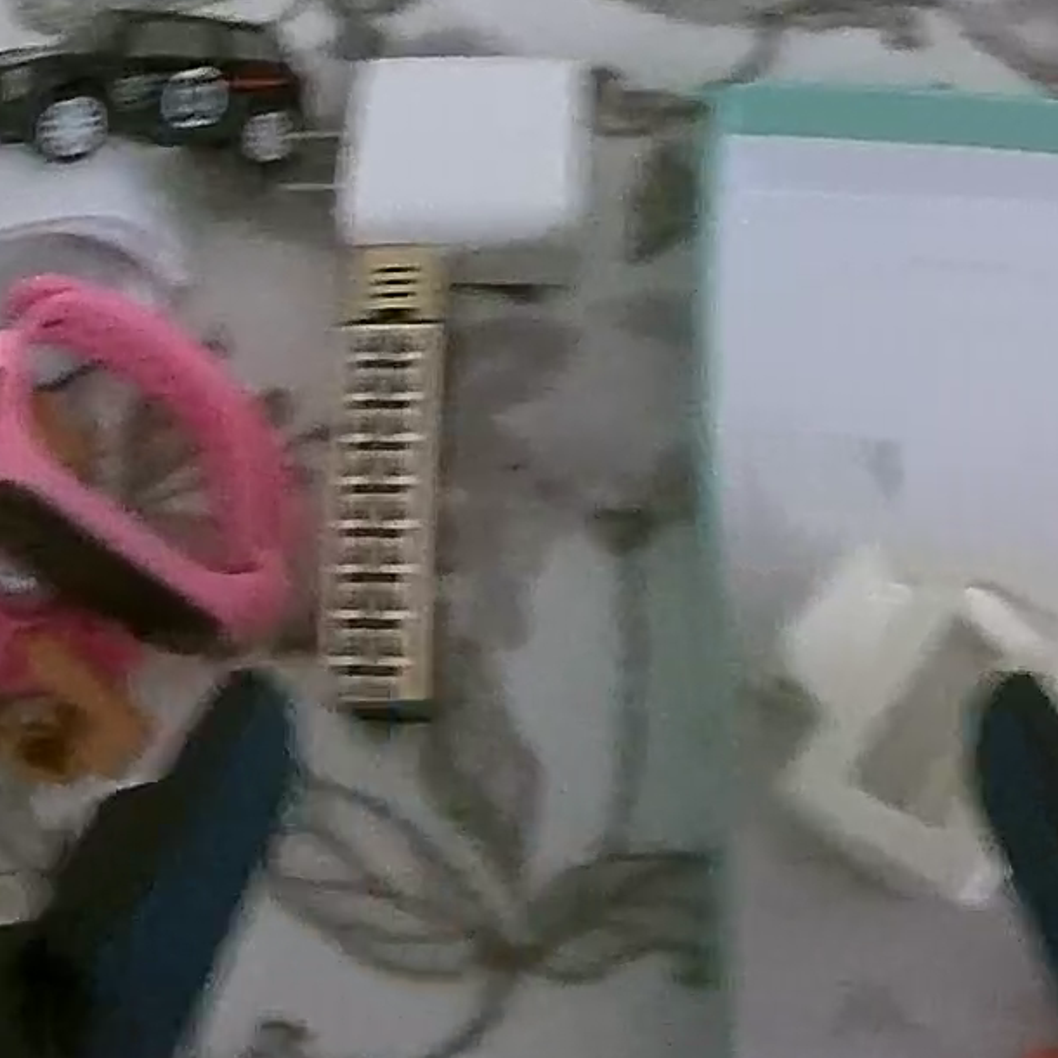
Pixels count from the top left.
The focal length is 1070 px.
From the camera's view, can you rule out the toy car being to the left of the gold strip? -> no
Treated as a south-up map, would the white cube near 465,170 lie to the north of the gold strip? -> no
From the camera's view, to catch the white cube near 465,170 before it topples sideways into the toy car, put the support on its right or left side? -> left
